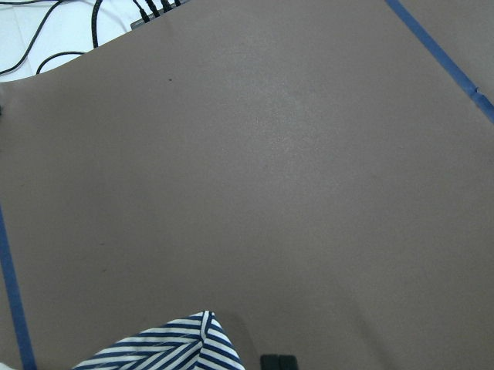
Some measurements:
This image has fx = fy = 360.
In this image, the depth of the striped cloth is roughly 24.4 centimeters.
